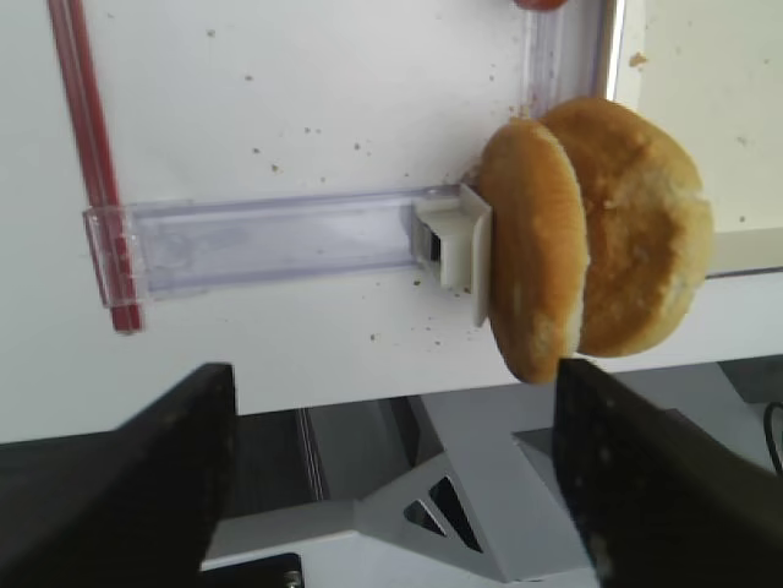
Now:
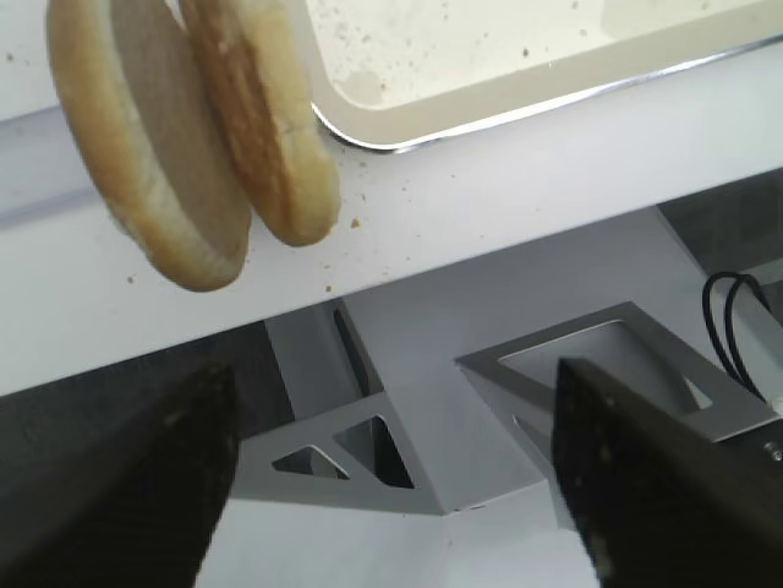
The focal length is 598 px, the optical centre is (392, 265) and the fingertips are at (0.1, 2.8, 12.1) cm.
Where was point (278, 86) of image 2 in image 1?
[689, 257]
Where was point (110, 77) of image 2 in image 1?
[582, 234]
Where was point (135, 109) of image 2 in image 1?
[588, 257]
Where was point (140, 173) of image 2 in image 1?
[574, 301]
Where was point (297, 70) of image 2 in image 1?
[707, 248]
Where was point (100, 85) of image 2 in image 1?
[576, 238]
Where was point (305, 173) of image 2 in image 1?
[671, 317]
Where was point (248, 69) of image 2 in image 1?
[646, 232]
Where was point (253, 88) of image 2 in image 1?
[643, 245]
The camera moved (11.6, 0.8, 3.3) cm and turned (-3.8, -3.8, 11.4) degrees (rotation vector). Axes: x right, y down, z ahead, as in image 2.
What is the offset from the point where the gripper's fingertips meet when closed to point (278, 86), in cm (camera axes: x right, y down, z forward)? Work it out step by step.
Same point in image 1: (689, 257)
Lens distortion: small
Without the rotation = (689, 257) rotated by (3.8, 3.8, -11.4) degrees = (730, 151)
Disparity in x = 730 - 278 = 452 px
Pixels from centre = 730 - 392 = 338 px
Depth = (focal length * move right - pixels from centre * move ahead) / disparity = (598 * 11.6 - 338 * 3.3) / 452 = (6936.8 - 1115.4) / 452 = 5821.4 / 452 = 12.9 cm
Right of the camera = (x - centre x) * depth / focal length = (278 - 392) * 12.9 / 598 = -2.5 cm
Down from the camera = (y - centre y) * depth / focal length = (86 - 265) * 12.9 / 598 = -3.9 cm
Offset = (right, down, depth) - fingertips = (-2.5, -3.9, 12.9) - (0.1, 2.8, 12.1) = (-2.6, -6.7, 0.8) cm
Is that point where the fingertips would close? no
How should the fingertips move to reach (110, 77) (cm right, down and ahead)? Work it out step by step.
Same point in image 1: (582, 234)
Lens distortion: small
Without the rotation = (582, 234) rotated by (3.8, 3.8, -11.4) degrees = (614, 151)
Disparity in x = 614 - 110 = 504 px
Pixels from centre = 614 - 392 = 222 px
Depth = (focal length * move right - pixels from centre * move ahead) / disparity = (598 * 11.6 - 222 * 3.3) / 504 = (6936.8 - 732.6) / 504 = 6204.2 / 504 = 12.3 cm
Right of the camera = (x - centre x) * depth / focal length = (110 - 392) * 12.3 / 598 = -5.8 cm
Down from the camera = (y - centre y) * depth / focal length = (77 - 265) * 12.3 / 598 = -3.9 cm
Offset = (right, down, depth) - fingertips = (-5.8, -3.9, 12.3) - (0.1, 2.8, 12.1) = (-5.9, -6.7, 0.2) cm
Is that point where the fingertips would close? no
